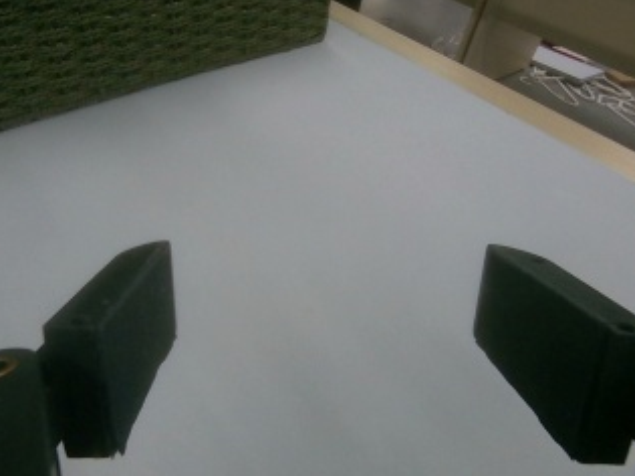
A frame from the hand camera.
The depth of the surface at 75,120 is 33.4cm.
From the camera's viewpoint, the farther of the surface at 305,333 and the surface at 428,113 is the surface at 428,113.
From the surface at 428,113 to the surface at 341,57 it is 12.5cm.
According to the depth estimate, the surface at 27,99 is 31.2cm from the camera.
